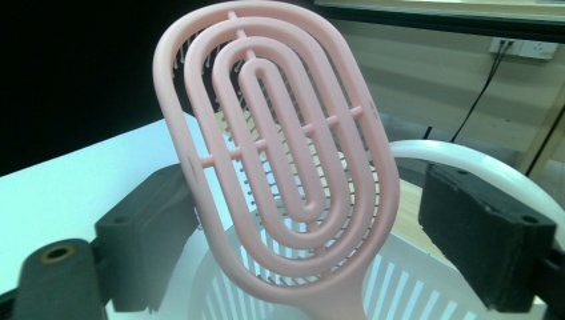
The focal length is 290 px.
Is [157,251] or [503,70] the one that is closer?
[157,251]

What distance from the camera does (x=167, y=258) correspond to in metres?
0.074

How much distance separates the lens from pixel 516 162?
3.720 feet

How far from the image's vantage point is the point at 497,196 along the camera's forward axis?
7.2 centimetres

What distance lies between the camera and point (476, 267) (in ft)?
0.244

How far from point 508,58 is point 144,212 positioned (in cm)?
128.4

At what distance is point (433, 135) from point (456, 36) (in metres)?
0.416

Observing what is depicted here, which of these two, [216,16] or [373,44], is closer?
[216,16]

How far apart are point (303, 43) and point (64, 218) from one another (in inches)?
11.96

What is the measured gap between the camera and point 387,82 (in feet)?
4.405

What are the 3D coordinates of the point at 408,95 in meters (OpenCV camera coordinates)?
(0.566, -0.288, 1.294)

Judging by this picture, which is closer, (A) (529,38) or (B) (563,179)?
(A) (529,38)

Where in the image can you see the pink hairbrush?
(280, 154)

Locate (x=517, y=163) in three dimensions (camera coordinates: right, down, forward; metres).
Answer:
(0.930, 0.015, 1.133)

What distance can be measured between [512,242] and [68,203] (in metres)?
0.356

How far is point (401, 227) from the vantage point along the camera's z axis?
0.270 metres

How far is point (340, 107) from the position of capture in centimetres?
7.6

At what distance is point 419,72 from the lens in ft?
4.005
